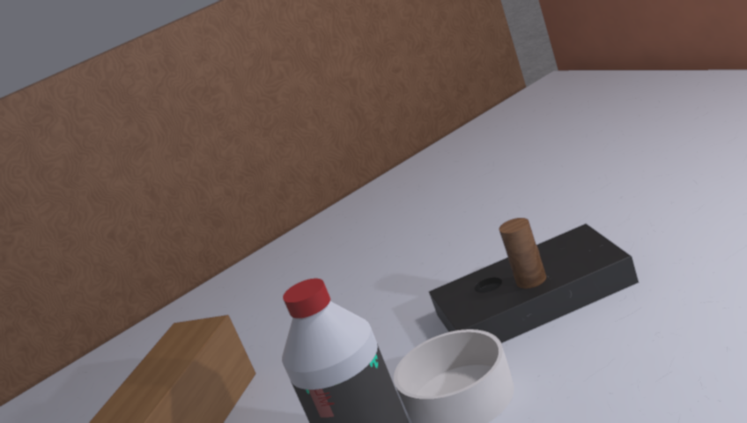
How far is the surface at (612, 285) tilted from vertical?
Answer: roughly 0°
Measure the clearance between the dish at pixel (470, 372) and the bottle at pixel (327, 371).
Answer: roughly 0.4cm
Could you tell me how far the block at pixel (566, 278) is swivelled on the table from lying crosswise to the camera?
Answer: roughly 13°
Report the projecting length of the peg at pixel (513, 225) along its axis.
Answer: roughly 5.3cm
